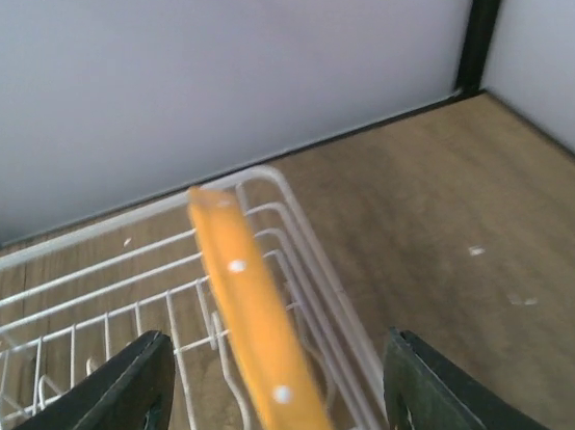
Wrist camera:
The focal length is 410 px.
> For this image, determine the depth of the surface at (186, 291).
Roughly 402mm.
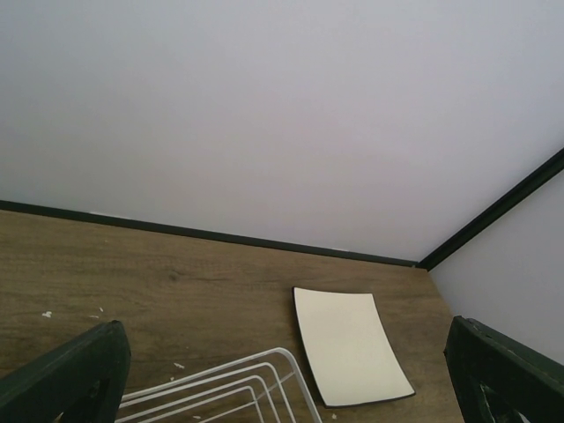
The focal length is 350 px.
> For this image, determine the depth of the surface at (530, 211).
Roughly 839mm.
